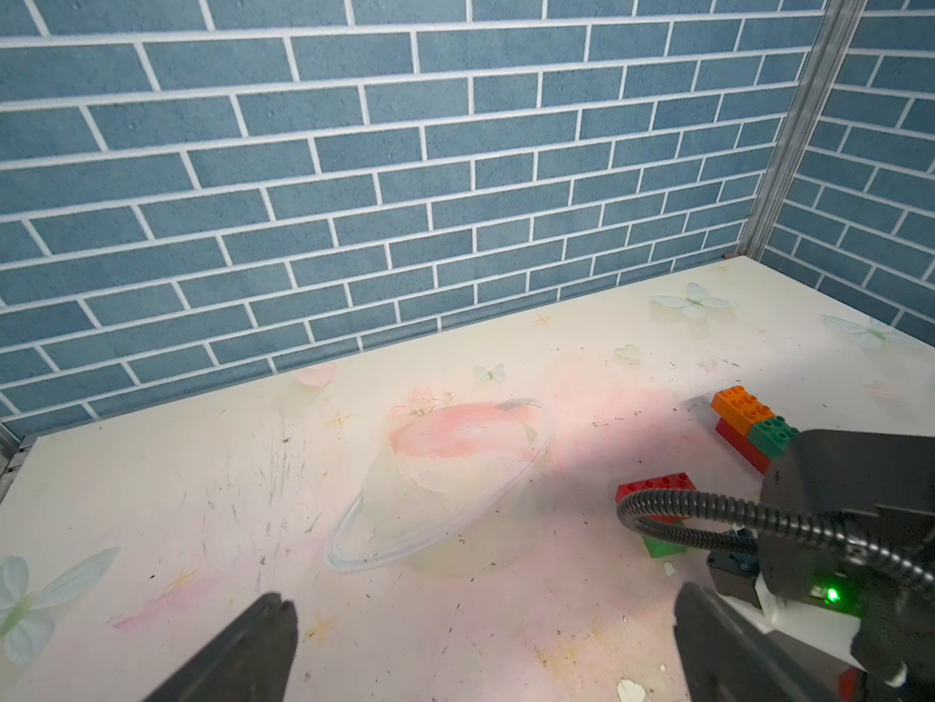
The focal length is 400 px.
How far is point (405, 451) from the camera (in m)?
0.433
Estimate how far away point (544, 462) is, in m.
0.417
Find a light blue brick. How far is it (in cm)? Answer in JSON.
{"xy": [438, 98], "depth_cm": 45.5}
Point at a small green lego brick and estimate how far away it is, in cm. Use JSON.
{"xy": [771, 434], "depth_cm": 38.5}
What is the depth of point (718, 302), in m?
0.636
